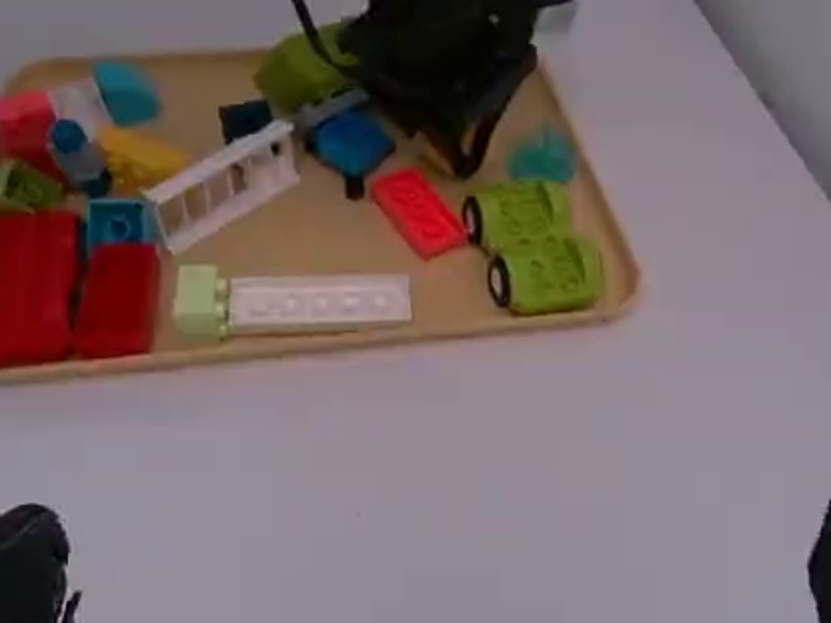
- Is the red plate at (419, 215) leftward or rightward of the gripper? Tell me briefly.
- left
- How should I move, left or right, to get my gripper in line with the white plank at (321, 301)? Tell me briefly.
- left
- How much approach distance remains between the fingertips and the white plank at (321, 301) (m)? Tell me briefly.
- Around 0.299 m forward.
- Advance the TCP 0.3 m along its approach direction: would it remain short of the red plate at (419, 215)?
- Yep
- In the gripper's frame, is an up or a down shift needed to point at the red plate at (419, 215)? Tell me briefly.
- Move the gripper down.
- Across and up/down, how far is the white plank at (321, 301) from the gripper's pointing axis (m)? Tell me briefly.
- Shift 0.065 m left and 0.132 m down.
